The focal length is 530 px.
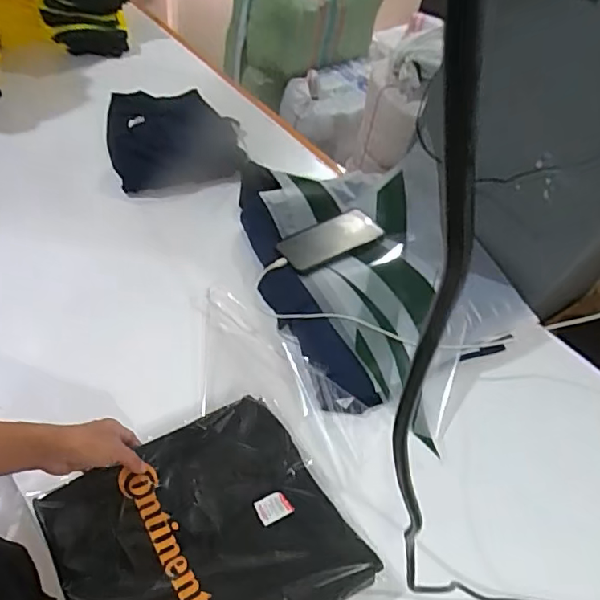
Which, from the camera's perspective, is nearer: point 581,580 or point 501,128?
point 581,580

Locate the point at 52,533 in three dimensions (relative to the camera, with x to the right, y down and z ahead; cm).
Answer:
(-29.5, 27.8, 55.8)

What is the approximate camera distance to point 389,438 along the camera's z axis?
73.8cm

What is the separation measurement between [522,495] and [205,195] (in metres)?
0.719

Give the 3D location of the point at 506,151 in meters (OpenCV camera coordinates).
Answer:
(0.281, -0.201, 0.842)

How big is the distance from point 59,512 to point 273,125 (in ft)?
2.932

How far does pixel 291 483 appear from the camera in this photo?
647 millimetres

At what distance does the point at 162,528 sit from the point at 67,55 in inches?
44.52

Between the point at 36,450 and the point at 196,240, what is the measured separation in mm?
516

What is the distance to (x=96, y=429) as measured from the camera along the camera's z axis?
0.579 m

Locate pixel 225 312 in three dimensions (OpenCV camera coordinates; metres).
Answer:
(-0.127, 0.023, 0.849)

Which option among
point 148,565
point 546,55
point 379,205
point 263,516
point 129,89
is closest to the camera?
point 148,565

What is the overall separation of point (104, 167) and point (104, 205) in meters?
0.080

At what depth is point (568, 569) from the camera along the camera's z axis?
26.82 inches

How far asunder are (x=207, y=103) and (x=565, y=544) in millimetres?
1039

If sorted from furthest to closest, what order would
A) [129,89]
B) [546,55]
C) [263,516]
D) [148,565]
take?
[129,89], [546,55], [263,516], [148,565]

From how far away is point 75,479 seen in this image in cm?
59.8

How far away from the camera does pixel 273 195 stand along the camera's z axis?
0.924 m

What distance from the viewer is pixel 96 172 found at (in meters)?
1.028

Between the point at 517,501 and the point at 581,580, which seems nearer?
the point at 581,580

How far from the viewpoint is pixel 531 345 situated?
2.878 feet

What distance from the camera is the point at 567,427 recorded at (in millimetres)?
839
